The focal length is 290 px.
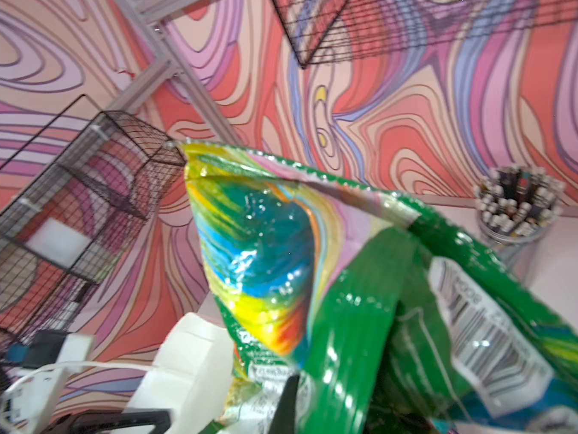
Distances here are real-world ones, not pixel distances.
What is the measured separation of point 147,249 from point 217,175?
2.141 ft

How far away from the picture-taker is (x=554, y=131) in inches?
15.58

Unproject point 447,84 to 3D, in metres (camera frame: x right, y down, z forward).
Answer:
(0.246, -0.191, 0.430)

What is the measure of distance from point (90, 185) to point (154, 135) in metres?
0.158

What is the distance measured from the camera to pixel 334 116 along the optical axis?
1.926ft

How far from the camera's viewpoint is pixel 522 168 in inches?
12.79

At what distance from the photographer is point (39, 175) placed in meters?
0.504

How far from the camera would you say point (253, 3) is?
495 millimetres

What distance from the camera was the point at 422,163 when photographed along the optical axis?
1.831 feet

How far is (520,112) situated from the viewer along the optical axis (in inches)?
15.88

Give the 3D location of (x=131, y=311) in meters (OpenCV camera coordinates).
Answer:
(-0.341, 0.196, 0.658)

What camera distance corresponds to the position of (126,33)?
0.599 metres

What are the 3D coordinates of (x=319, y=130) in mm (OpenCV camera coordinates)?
(70, -178, 636)

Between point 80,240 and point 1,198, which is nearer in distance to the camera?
point 80,240

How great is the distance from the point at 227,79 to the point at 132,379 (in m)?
0.663

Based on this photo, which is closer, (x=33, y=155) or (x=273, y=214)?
(x=273, y=214)

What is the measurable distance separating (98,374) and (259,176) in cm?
72.1

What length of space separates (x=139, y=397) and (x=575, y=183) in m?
0.671

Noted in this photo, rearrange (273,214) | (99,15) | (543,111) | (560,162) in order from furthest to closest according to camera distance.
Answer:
(99,15) > (560,162) > (543,111) > (273,214)

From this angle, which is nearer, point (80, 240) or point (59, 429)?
point (59, 429)

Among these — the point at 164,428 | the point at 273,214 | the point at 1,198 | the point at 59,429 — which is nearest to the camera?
the point at 273,214

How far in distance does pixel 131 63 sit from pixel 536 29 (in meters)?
0.674

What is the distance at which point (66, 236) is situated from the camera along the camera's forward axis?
0.436 m
